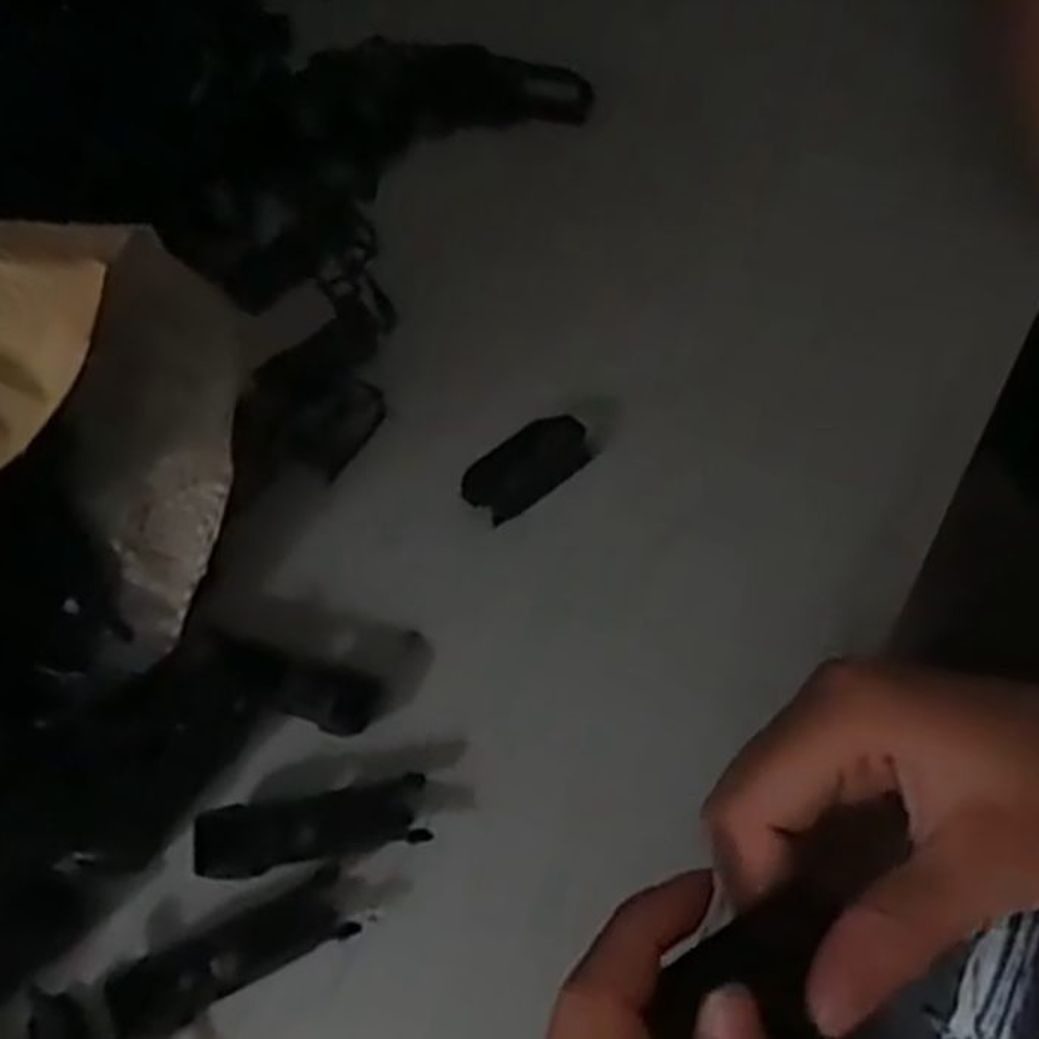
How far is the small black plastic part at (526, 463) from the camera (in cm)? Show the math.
Edge pixels: (470, 505), (582, 423)
Physical size ≈ 5.0 cm
Size in the image = sqrt((582 - 470)^2 + (505 - 423)^2) = 139 px
Focal length ≈ 1100 px
Depth = focal length * physical size / size in the image = 1100 * 5.0 / 139 = 39.6 cm
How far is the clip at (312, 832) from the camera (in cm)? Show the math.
Edge pixels: (193, 850), (417, 810)
Physical size ≈ 6.7 cm
Size in the image = sqrt((417 - 193)^2 + (850 - 810)^2) = 228 px
Depth = focal length * physical size / size in the image = 1100 * 6.7 / 228 = 32.3 cm
